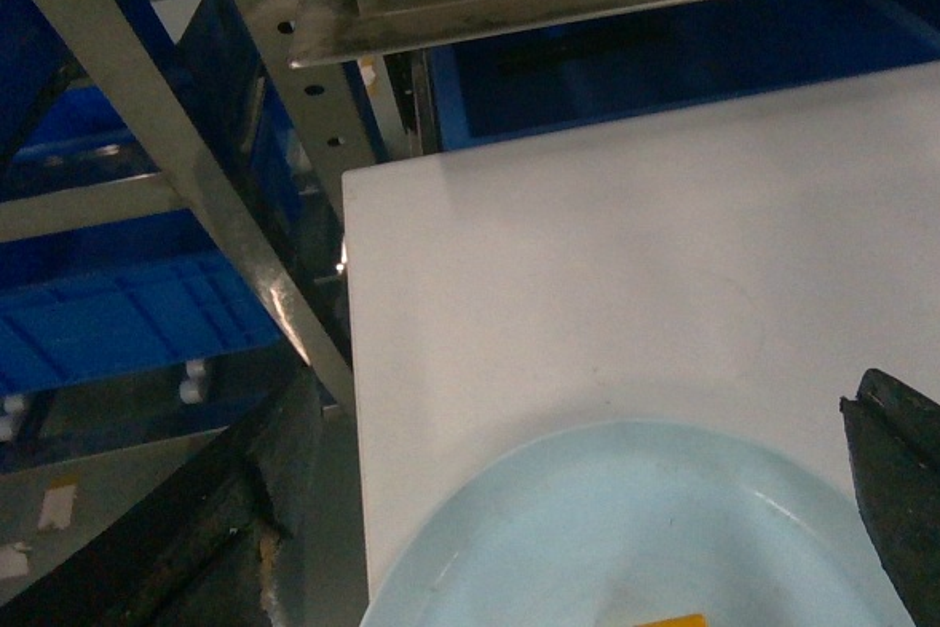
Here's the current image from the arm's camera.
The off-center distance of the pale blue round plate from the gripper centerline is 2.4 cm to the right.
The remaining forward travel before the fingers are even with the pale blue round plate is 6.7 cm.
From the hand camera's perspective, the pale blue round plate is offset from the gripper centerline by 11.5 cm down.
